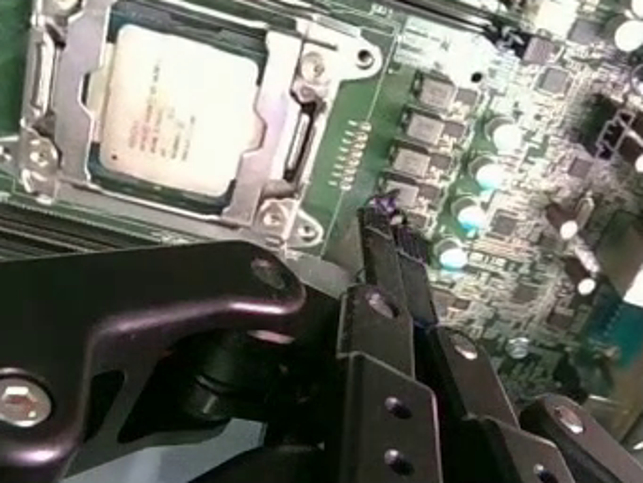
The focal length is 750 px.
1. Depth ordering question: the spot at pixel (357, 191) in front of the spot at pixel (370, 242) relative to the camera? True or false?
False.
2. What's the depth of the spot at pixel (247, 21) in this frame? Use mm.
203 mm.
3. How much distance separates the camera from the cpu cover near (65, 59)? Use mm.
204 mm.
4. How far does the spot at pixel (370, 242) sit from the cpu cover near (65, 59)? Use mm.
105 mm.
5. How far apart are the spot at pixel (82, 129) and the spot at pixel (272, 4) in real space, point to point? Use mm.
63 mm.
6. Depth of the spot at pixel (168, 166) minus depth of the spot at pixel (362, 263)? Use mm.
67 mm.
7. In three-dimensional space, how far apart are the spot at pixel (357, 191) and the spot at pixel (168, 166)? Use mm.
57 mm.
